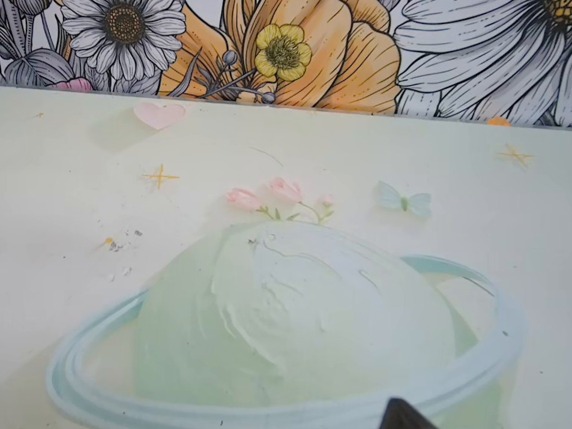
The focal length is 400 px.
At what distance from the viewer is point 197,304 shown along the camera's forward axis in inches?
9.43

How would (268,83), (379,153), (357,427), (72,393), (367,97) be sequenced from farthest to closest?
(367,97) → (268,83) → (379,153) → (357,427) → (72,393)

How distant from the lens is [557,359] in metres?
0.275

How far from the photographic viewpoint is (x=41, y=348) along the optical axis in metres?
0.195

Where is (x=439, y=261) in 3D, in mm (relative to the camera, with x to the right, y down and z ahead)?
(99, 29, 312)

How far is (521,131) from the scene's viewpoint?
47.7 centimetres

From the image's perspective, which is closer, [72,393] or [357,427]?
[72,393]

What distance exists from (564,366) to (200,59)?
1.218 feet

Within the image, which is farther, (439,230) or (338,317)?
(439,230)

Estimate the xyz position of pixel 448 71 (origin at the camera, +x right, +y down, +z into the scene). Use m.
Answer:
(0.164, -0.143, 0.478)

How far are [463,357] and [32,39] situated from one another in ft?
1.515

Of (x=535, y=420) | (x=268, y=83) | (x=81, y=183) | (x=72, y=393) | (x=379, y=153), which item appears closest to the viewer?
(x=72, y=393)

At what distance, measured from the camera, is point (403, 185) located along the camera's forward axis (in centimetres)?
36.9

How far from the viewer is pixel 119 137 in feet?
1.118

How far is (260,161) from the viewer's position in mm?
355

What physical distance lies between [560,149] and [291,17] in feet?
0.934

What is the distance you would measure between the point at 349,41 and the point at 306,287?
0.902ft

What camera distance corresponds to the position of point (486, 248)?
0.333m

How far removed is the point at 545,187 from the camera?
1.333ft

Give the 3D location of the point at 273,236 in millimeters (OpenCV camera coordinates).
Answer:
(-11, 14, 295)

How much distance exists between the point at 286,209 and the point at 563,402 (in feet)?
0.590

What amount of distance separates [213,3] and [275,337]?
312 mm
